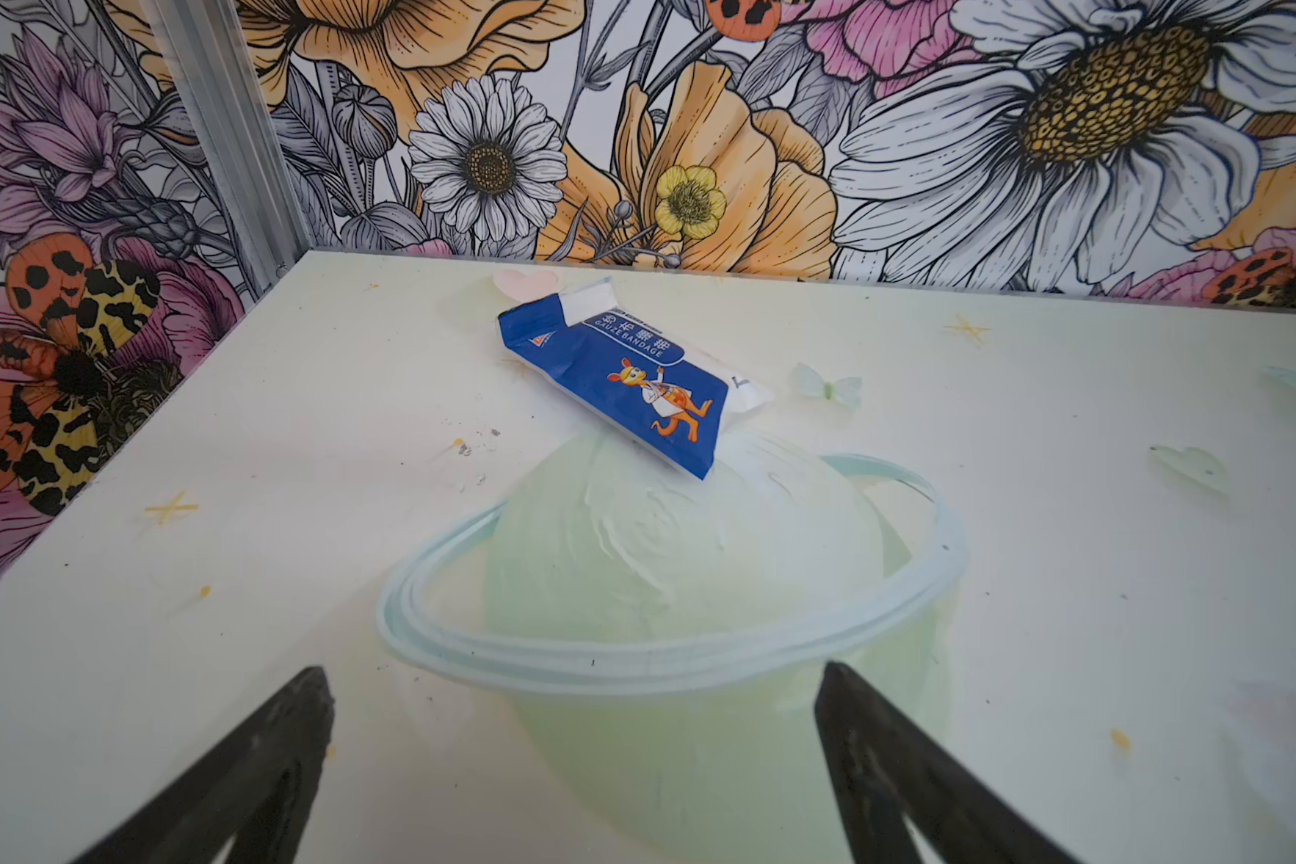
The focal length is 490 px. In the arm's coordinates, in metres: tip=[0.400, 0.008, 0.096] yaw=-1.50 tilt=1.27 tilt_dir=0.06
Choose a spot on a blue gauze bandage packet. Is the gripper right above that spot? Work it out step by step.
Blue gauze bandage packet: pixel (656, 386)
Spot straight below the gripper: (571, 808)
Offset right in the image ≈ 0.043 m
Offset up in the image ≈ 0.165 m
Image right, in the arm's axes = (cos(yaw), sin(yaw)) = (cos(-1.50), sin(-1.50)) = (0.071, -0.997)
Image up, in the arm's axes = (-sin(yaw), cos(yaw)) = (0.997, 0.071)
Move = offset right × image right + offset up × image up = 0.043 × (0.071, -0.997) + 0.165 × (0.997, 0.071) = (0.168, -0.031) m
Goal = tip + move = (0.400, 0.008) + (0.168, -0.031) = (0.568, -0.023) m
Length of the move = √(0.168² + (-0.031)²) = 0.171 m
Lined up (within 0.02 m)? 0.171 ≥ 0.02, so no
